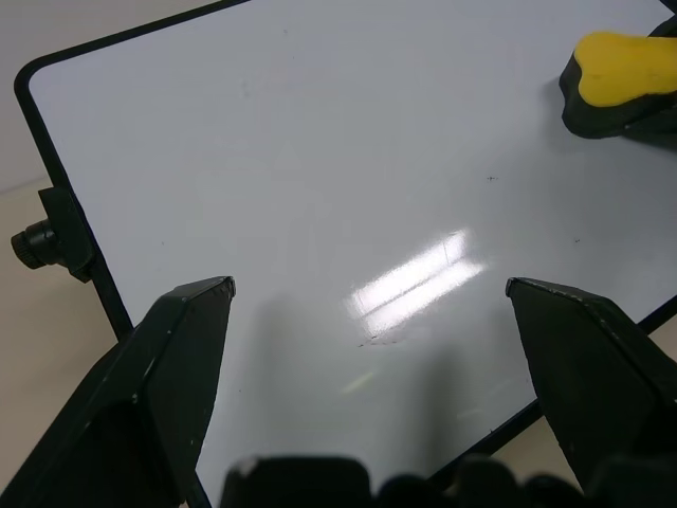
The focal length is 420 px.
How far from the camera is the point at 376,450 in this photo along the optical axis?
119 millimetres

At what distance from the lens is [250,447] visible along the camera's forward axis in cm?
11.7

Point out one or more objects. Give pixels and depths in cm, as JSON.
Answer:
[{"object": "eraser", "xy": [619, 64], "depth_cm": 15.5}]

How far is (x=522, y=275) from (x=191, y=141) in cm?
12.7

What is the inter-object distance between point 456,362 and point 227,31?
16.1 cm

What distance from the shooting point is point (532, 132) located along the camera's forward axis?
166 mm

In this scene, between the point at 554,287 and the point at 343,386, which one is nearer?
the point at 554,287

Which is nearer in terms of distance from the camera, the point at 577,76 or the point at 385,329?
the point at 385,329

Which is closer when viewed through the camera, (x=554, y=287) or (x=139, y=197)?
(x=554, y=287)

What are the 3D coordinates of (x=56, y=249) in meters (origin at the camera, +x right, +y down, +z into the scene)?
(-0.091, -0.003, 0.134)

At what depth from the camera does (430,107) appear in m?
0.17

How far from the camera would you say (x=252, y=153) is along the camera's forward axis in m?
0.15

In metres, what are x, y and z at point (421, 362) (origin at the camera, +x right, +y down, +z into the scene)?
(0.026, 0.033, 0.129)

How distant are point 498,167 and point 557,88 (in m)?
0.05

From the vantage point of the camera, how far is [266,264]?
0.454 feet

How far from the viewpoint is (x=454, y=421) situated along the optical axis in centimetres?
12.3

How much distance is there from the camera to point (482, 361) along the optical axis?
130 millimetres

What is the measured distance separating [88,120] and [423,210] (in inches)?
5.08
